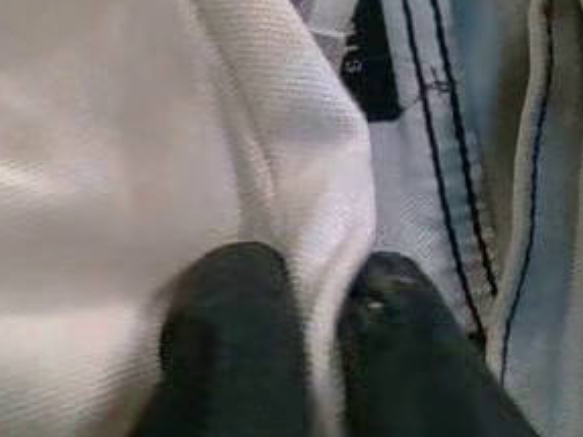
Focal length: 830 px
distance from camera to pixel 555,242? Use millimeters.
Around 104 millimeters.
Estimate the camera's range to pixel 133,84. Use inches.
Around 4.0 inches.
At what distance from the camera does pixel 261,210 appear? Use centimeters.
Around 9.4 centimeters.
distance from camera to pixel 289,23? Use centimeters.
Around 9.8 centimeters.
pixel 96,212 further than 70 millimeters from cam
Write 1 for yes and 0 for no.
1
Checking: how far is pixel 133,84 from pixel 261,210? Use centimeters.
Around 2.4 centimeters.
